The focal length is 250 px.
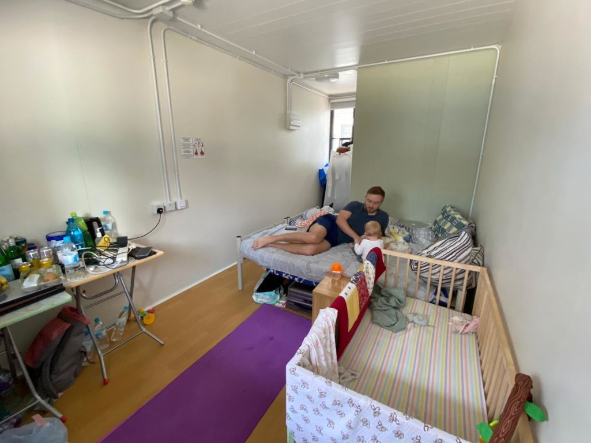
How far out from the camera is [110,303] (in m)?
2.17

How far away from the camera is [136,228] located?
2241mm

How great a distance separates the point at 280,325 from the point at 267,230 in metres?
1.02

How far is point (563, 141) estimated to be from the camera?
31.0 inches

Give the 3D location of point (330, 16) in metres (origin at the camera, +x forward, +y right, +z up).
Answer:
(1.97, 0.27, 1.62)

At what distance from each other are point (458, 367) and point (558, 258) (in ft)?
2.78

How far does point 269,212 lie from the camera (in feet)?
12.6

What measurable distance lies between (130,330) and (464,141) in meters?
3.81

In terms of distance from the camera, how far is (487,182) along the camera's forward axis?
83.4 inches

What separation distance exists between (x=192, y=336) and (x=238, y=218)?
1538 mm

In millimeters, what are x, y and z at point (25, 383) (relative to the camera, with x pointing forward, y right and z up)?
(1677, -1755, -1049)

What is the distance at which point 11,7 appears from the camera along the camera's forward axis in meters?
1.45

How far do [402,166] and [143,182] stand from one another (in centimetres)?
290

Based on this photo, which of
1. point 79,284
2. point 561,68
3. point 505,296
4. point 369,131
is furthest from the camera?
point 369,131

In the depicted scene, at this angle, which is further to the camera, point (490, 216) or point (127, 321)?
point (127, 321)

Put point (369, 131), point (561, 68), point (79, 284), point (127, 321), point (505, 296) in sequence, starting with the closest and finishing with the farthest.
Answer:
point (561, 68) → point (505, 296) → point (79, 284) → point (127, 321) → point (369, 131)

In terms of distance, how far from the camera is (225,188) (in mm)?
3016

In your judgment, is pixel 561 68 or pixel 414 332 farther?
pixel 414 332

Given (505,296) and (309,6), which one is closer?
(505,296)

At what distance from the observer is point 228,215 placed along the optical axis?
3129 mm

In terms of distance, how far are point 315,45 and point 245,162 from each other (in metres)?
1.49

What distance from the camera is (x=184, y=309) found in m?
2.45

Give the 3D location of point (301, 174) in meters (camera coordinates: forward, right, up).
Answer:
(4.49, 0.11, 0.84)
